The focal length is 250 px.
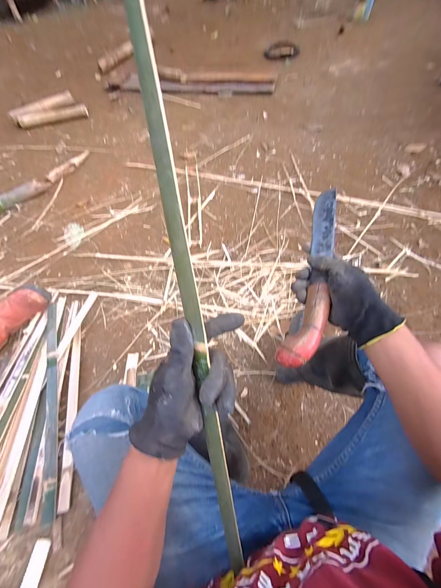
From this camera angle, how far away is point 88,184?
1475 millimetres

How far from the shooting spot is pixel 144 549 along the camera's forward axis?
10.61 inches

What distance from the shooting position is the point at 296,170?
139.9 cm

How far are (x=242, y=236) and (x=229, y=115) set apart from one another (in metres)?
1.226

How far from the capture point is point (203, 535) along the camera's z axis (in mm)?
344

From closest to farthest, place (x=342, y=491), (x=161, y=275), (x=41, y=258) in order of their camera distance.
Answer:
(x=342, y=491) → (x=161, y=275) → (x=41, y=258)

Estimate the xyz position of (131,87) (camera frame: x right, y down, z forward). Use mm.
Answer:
(-757, -1758, 2155)

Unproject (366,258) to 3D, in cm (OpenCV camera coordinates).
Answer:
(58.7, -14.2, 101.9)

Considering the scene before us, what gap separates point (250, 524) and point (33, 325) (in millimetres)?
942

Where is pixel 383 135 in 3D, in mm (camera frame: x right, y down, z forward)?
(1017, -988, 1579)

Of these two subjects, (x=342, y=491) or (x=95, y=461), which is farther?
(x=342, y=491)

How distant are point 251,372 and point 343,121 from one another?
5.971ft

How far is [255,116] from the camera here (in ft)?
5.859

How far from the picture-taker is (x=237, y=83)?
2.018 m

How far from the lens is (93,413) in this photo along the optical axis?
1.160 ft

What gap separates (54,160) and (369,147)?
1983 millimetres

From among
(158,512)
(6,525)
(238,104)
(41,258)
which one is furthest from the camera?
(238,104)

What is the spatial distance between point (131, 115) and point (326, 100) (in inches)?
57.12

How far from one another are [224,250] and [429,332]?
782 mm

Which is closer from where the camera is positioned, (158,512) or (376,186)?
(158,512)

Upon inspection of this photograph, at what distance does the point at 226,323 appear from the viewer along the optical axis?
10.57 inches

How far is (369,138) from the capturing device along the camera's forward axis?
1.551 meters
